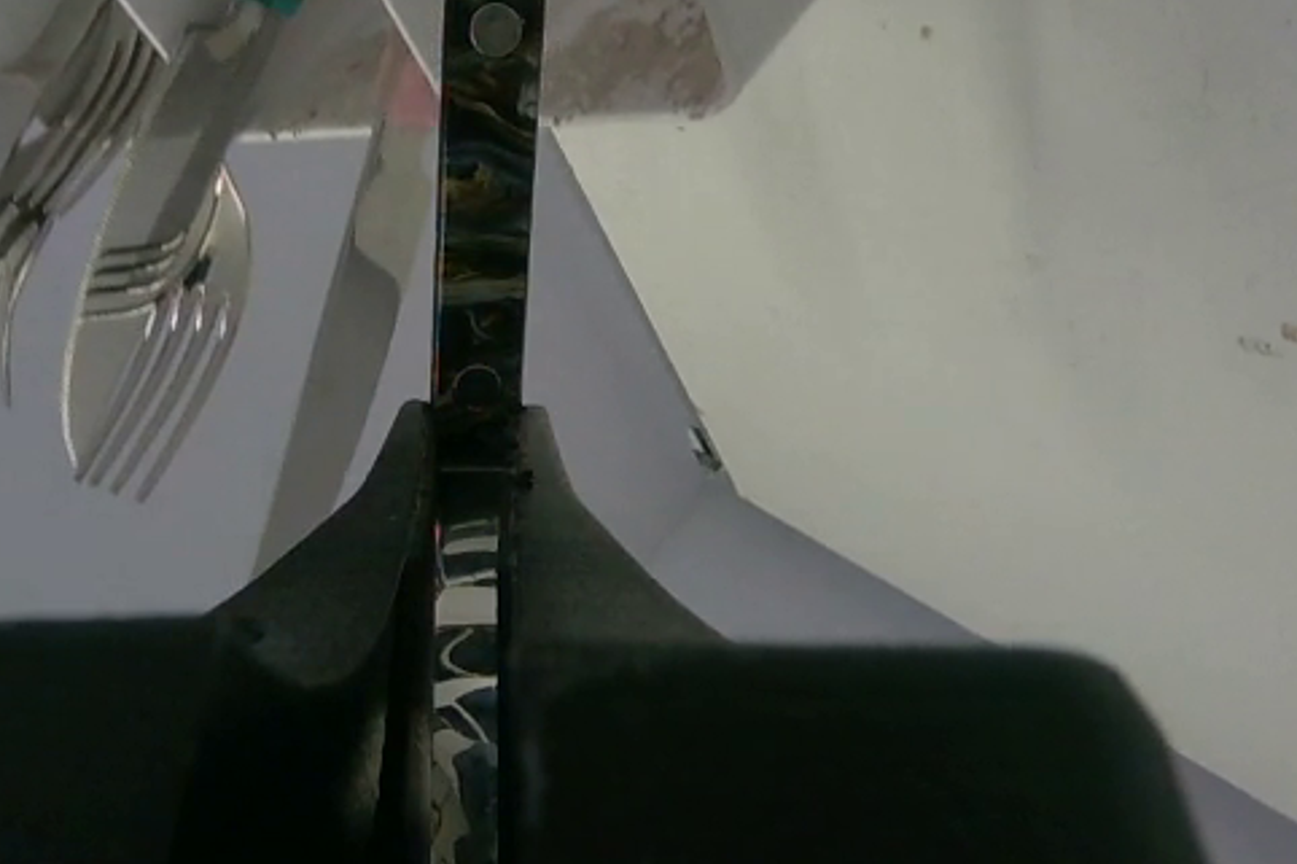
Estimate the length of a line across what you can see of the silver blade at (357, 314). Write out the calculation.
Physical span ≈ 1.4 cm
Opposite edges: (323, 306), (394, 323)
Span in the image = √((394 - 323)² + (323 - 306)²) = 73 px
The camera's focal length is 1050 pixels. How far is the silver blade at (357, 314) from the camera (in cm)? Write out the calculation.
Distance = focal length · physical span / span in the image = 1050 · 1.4 / 73 = 20.1 cm
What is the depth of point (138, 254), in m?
0.214
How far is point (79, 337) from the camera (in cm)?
22.3
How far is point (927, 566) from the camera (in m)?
0.493
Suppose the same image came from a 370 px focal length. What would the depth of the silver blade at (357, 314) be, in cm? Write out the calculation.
Distance = focal length · physical span / span in the image = 370 · 1.4 / 73 = 7.1 cm
